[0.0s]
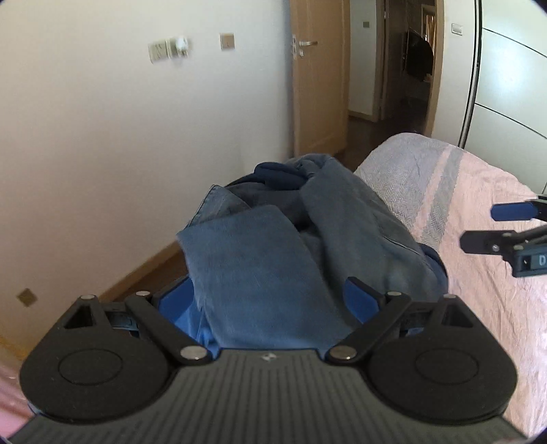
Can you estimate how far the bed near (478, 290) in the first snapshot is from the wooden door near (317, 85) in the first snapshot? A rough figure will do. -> 162cm
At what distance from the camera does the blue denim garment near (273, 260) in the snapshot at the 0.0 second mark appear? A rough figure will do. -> 22cm
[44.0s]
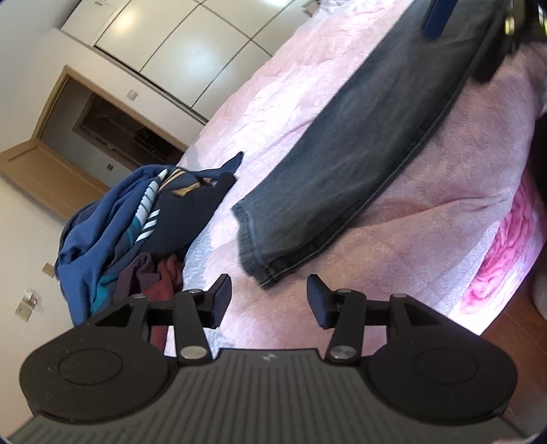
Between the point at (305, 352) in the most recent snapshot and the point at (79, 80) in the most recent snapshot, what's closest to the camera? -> the point at (305, 352) in the most recent snapshot
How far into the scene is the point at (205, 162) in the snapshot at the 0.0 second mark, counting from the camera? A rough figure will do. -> 131cm
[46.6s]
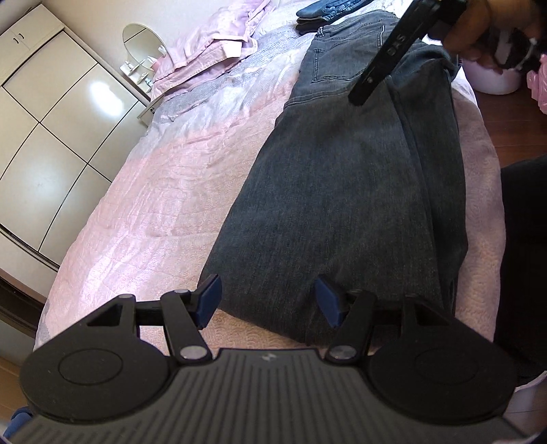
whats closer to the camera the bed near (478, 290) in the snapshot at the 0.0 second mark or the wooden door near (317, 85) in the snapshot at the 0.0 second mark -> the bed
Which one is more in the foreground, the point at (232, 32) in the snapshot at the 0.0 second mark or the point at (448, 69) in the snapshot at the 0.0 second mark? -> the point at (232, 32) in the snapshot at the 0.0 second mark
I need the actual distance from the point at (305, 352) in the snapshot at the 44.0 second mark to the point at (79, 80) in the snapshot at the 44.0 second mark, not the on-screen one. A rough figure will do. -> 260cm
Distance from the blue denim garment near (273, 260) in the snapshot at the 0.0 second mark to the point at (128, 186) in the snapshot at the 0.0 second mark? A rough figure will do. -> 103cm
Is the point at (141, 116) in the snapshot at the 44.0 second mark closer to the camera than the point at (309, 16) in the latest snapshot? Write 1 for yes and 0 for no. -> 0
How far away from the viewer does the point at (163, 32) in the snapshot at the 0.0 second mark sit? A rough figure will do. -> 81cm
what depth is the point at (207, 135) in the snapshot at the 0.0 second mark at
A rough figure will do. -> 124cm
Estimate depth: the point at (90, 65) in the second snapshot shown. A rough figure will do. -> 151cm
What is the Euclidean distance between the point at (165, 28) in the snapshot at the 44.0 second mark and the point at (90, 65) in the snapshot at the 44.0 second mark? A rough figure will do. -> 77cm
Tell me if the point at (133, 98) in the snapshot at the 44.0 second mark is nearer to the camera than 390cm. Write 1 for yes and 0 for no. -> 1
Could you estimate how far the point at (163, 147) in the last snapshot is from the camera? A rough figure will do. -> 85cm
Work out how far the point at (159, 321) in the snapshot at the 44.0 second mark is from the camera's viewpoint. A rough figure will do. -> 9cm
